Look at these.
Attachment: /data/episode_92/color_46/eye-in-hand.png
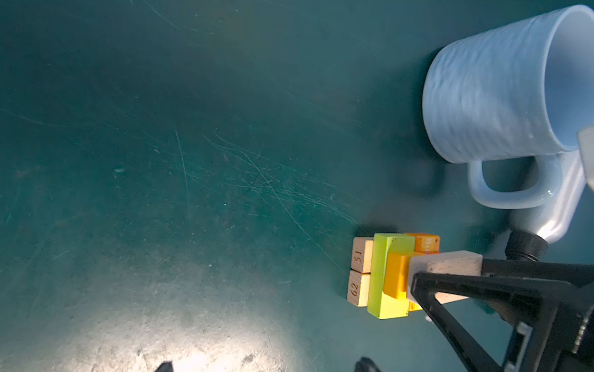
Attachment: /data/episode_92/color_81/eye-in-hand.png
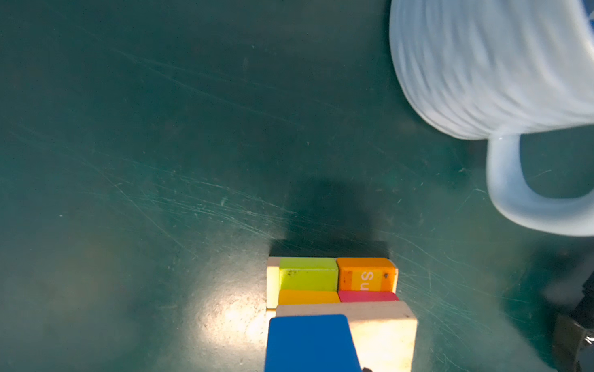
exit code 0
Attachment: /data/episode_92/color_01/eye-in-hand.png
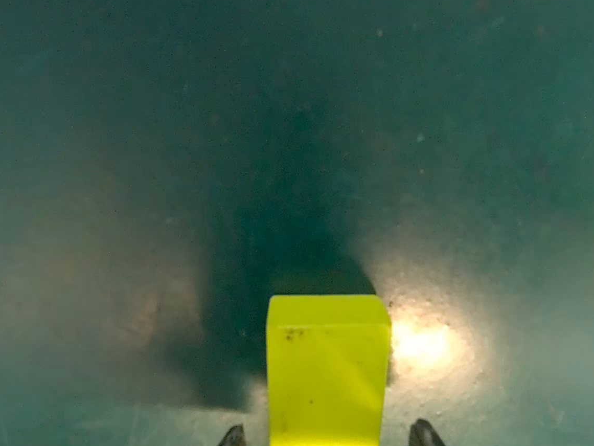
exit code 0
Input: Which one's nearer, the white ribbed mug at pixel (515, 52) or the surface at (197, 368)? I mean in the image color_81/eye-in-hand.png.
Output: white ribbed mug at pixel (515, 52)
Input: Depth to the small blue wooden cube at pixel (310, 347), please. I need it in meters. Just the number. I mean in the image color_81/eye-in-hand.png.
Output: 0.089
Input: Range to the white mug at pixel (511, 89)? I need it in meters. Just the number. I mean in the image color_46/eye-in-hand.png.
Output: 0.225
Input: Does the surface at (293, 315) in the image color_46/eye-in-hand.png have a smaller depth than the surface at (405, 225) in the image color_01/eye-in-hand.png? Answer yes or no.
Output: no
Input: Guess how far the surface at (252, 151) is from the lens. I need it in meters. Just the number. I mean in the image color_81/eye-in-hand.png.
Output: 0.152
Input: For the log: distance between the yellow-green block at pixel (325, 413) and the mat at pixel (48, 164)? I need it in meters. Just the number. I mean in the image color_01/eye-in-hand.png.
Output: 0.083
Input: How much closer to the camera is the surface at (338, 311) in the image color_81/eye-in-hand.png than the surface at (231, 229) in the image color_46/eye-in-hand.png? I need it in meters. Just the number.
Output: 0.083
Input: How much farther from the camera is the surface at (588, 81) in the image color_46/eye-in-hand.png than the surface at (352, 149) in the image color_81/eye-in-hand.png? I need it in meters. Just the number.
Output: 0.102
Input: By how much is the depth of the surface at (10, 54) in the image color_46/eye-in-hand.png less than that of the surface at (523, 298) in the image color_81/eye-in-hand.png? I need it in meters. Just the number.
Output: 0.030
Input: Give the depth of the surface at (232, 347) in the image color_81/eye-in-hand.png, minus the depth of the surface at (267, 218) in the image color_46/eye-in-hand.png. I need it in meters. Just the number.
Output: -0.045
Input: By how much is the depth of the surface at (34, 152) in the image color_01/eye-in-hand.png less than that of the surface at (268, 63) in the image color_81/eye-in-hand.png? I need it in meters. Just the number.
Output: 0.062
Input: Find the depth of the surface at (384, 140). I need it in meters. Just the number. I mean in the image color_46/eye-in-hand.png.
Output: 0.265
